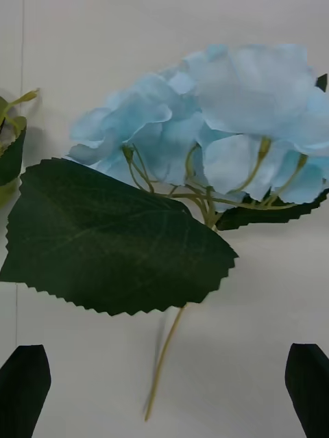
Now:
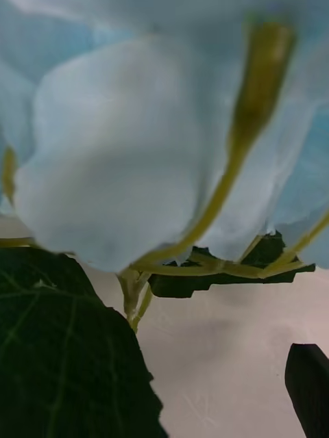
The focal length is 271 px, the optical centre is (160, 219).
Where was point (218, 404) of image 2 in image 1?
[244, 314]
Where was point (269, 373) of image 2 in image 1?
[278, 297]
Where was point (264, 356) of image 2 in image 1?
[275, 285]
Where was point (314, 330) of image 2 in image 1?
[308, 272]
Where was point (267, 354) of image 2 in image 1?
[277, 284]
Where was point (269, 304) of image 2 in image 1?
[279, 251]
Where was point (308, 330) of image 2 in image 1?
[304, 271]
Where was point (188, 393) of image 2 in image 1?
[226, 303]
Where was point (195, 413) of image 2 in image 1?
[229, 318]
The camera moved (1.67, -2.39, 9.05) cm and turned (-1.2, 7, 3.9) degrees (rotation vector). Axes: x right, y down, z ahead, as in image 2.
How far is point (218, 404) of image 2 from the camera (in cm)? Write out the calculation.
Same point in image 1: (244, 314)
Lens distortion: small
Corrected for the turn = (244, 314) rotated by (1.2, -7, -3.9) degrees = (214, 300)
Disparity in y = 300 − 404 = -104 px
Pixels from centre = 300 − 219 = 81 px
Depth = (focal length × move down − pixels from centre × move ahead) ÷ disparity = (271 × (-2.39) − 81 × 9.05) ÷ (-104) = (-647.69 − 733.05) ÷ (-104) = -1380.74 ÷ (-104) = 13.3 cm
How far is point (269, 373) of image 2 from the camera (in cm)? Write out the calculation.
Same point in image 1: (278, 297)
Lens distortion: small
Corrected for the turn = (278, 297) rotated by (1.2, -7, -3.9) degrees = (244, 281)
Disparity in y = 281 − 373 = -92 px
Pixels from centre = 281 − 219 = 62 px
Depth = (focal length × move down − pixels from centre × move ahead) ÷ disparity = (271 × (-2.39) − 62 × 9.05) ÷ (-92) = (-647.69 − 561.1) ÷ (-92) = -1208.79 ÷ (-92) = 13.1 cm
